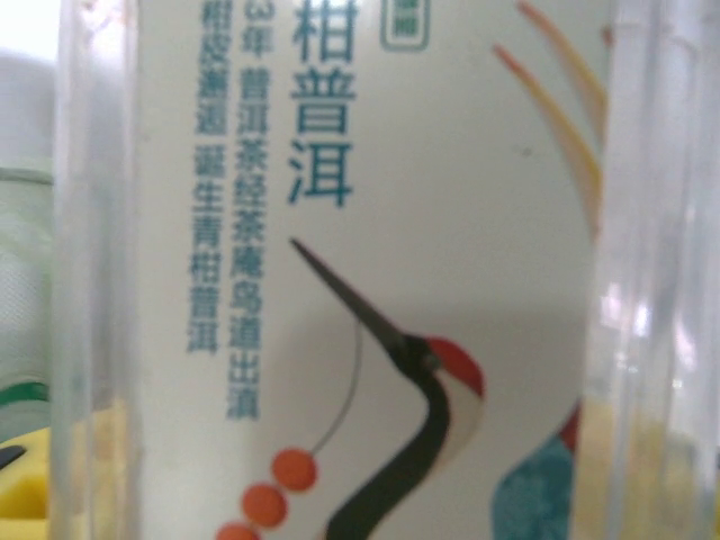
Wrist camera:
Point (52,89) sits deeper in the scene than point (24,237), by 2.5 inches.
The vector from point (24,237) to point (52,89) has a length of 5.5 inches.
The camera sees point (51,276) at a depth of 11.7 inches.
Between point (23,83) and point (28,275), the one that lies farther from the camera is point (23,83).
